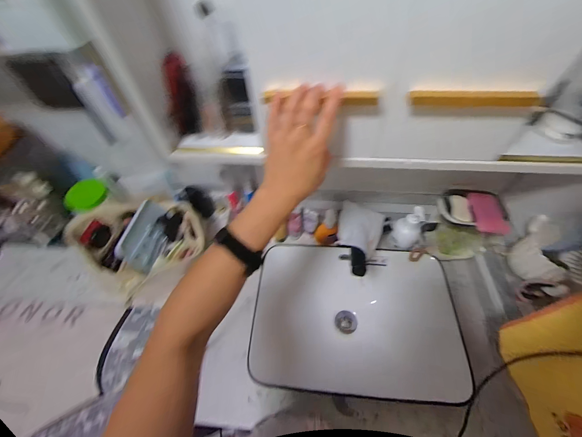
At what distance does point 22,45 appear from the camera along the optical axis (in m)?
0.288

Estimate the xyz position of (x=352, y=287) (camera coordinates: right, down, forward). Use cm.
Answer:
(16.3, 18.2, 66.1)

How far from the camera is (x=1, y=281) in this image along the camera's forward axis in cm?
48.0

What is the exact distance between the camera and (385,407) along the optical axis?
0.495 metres

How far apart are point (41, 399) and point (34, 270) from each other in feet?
0.838

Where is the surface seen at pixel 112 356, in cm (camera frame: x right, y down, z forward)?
(-35.1, 27.1, 48.7)

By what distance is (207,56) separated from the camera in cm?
34.4

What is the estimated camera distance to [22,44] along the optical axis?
0.288 meters

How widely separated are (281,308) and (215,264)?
0.340 metres

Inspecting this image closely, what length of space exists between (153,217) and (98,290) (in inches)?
7.59

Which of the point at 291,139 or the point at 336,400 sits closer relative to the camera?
the point at 291,139

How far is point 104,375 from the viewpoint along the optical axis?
17.91 inches

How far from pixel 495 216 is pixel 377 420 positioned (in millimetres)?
462

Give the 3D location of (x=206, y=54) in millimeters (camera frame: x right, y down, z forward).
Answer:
(-116, -226, 343)

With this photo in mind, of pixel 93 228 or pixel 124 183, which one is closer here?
pixel 93 228

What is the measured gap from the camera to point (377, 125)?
0.339 metres

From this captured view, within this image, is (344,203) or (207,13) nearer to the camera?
(207,13)

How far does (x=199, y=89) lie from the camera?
352 mm

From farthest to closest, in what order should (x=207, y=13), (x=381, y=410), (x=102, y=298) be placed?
1. (x=102, y=298)
2. (x=381, y=410)
3. (x=207, y=13)

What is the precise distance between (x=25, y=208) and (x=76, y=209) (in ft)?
0.258

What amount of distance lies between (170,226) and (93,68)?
32.8cm

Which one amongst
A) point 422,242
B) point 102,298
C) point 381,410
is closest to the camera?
point 381,410

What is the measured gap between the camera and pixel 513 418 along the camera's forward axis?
45.1cm
